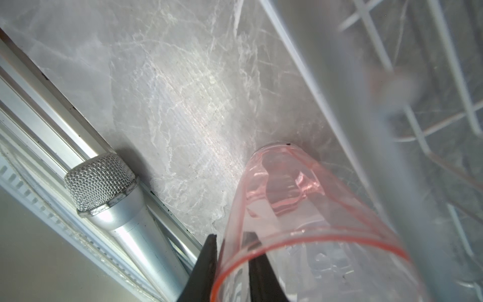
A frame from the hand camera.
Distance from the fingertips to the silver microphone seen at (104,190): 11 centimeters.
